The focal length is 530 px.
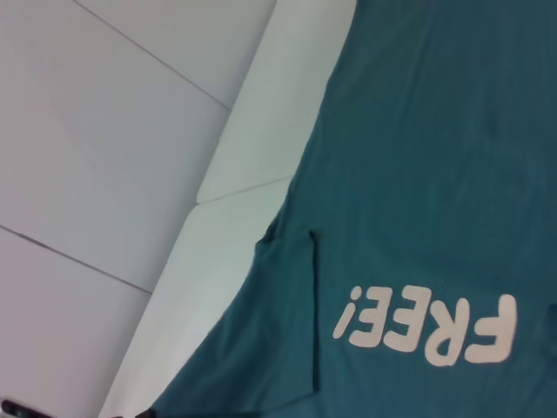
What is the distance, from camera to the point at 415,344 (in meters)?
0.401

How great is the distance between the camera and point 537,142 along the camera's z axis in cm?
40.2

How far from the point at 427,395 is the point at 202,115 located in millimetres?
750

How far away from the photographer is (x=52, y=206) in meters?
0.848

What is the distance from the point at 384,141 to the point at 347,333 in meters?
0.212

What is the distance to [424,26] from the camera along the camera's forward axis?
1.982 ft

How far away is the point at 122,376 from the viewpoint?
0.827 meters

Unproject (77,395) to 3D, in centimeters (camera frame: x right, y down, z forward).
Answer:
(-33.0, 29.5, 85.2)

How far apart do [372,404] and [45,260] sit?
0.623 meters

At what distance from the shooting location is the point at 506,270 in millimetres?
370

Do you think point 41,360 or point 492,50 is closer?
point 492,50

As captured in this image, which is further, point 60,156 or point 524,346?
point 60,156

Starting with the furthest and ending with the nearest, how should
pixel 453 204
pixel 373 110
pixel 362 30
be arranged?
1. pixel 362 30
2. pixel 373 110
3. pixel 453 204

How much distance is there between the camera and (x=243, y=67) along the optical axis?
105.9 centimetres

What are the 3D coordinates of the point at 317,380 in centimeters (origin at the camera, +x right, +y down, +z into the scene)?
(3.0, 14.9, 46.5)

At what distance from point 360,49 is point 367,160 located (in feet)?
0.674

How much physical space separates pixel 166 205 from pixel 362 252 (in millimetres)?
537

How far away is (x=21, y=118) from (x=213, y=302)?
433 millimetres

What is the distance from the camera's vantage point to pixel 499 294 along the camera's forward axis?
365 millimetres

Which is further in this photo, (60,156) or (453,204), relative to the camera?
(60,156)

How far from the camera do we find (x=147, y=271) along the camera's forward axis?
92.8cm

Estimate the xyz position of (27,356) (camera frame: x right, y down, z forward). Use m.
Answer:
(-0.392, 0.222, 0.814)

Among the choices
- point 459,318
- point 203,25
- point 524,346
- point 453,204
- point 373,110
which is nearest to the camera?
point 524,346
